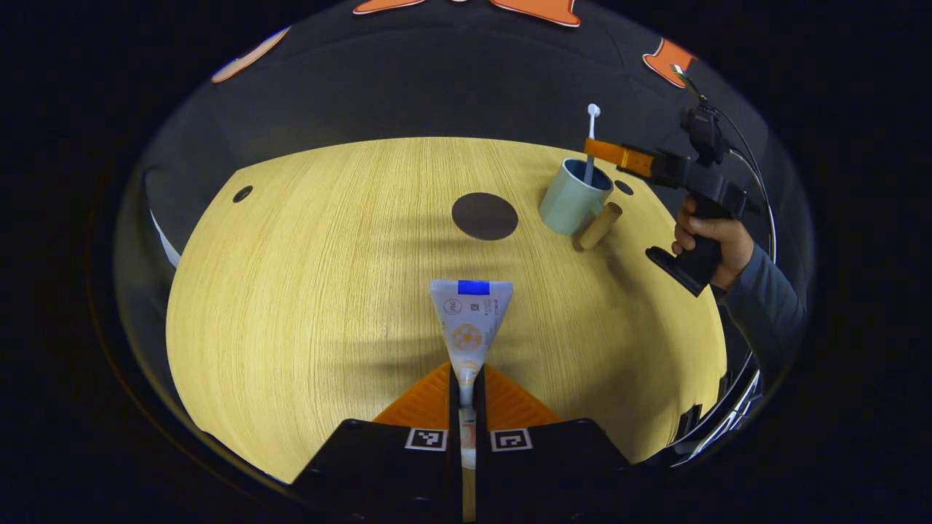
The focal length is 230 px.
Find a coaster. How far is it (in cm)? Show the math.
Pixel: (484, 216)
Edge pixels: (451, 216), (517, 216)
Size in the image = 517 − 451 = 66 px
True size ≈ 11.1 cm
Distance = focal length × true size ÷ size in the image = 230 × 11.1 ÷ 66 = 38.7 cm
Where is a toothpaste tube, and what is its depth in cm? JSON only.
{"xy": [469, 327], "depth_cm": 12.9}
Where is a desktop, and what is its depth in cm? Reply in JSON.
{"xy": [306, 276], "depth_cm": 27.8}
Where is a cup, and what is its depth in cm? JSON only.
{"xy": [571, 204], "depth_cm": 31.5}
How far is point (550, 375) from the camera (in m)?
0.246
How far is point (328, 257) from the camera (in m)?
0.300
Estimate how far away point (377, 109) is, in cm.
41.2
